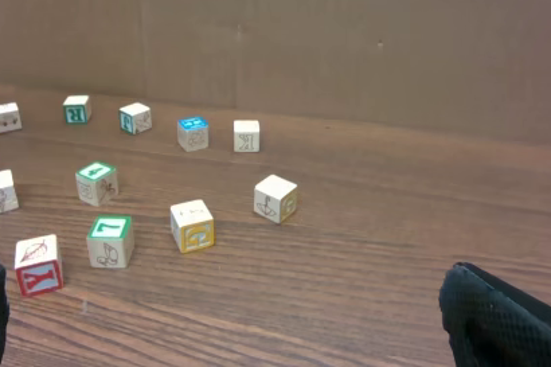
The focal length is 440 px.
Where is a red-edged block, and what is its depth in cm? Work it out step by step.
Location: (39, 278)
Opposite edges: (33, 238), (43, 292)
Size in pixels = √((43 − 33)² + (292 − 238)²) = 55 px
Physical size ≈ 4.1 cm
Distance from the camera = focal length × physical size ÷ size in pixels = 440 × 4.1 ÷ 55 = 32.8 cm
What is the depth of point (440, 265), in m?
0.35
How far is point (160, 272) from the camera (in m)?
0.35
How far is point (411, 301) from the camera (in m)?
0.32
